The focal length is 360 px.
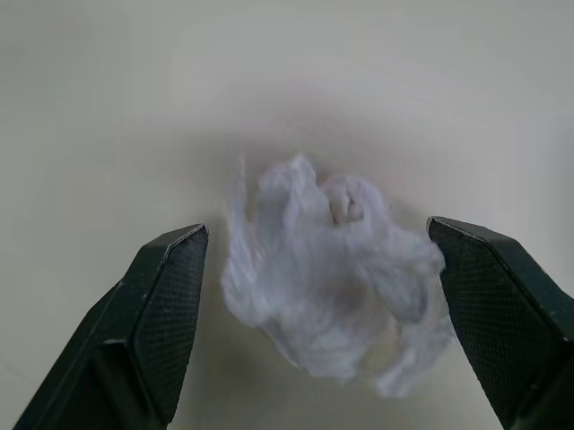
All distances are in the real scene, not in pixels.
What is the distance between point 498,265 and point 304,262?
3.9 centimetres

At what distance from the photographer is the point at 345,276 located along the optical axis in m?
0.080

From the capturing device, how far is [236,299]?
8.3cm

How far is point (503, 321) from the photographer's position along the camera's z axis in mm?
67

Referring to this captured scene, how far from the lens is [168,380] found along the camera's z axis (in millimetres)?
68

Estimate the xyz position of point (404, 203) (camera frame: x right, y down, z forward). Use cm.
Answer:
(4.1, -0.4, 12.1)

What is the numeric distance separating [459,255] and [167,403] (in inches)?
2.73

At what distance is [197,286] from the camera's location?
89mm

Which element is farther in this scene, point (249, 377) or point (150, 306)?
point (249, 377)

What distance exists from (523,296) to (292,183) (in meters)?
0.054

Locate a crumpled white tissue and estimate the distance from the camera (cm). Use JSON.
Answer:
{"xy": [332, 279], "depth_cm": 8.0}

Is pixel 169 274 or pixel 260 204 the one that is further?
pixel 260 204

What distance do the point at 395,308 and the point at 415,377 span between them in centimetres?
2.2

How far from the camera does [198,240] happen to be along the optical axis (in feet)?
0.305

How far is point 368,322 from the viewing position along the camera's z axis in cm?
8.0

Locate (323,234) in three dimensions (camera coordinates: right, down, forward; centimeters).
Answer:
(0.9, 0.4, 8.2)

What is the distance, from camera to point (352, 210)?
0.094m
